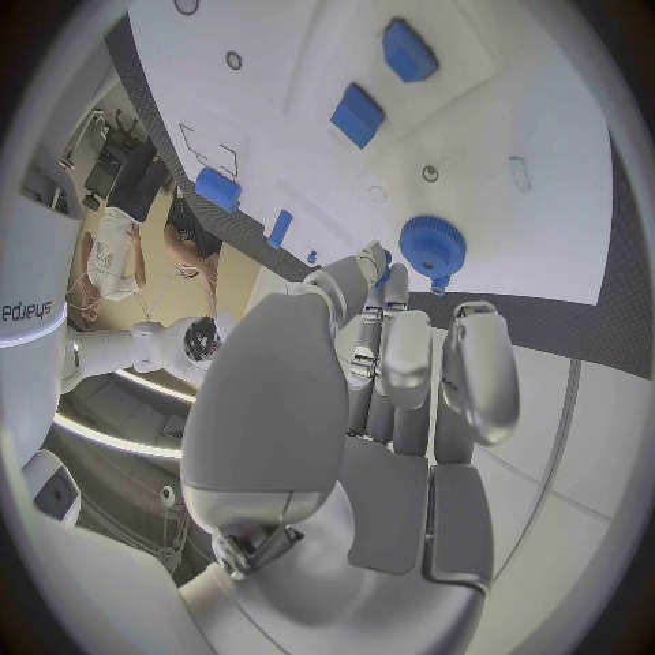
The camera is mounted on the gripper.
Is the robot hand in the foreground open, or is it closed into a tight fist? Partly open, fingers curled
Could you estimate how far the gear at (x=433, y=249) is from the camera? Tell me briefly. 12.8 cm from the camera.
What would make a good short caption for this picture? Robot hand reaching over blue parts
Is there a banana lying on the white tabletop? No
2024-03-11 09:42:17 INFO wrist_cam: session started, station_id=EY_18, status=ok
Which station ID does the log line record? EY_18
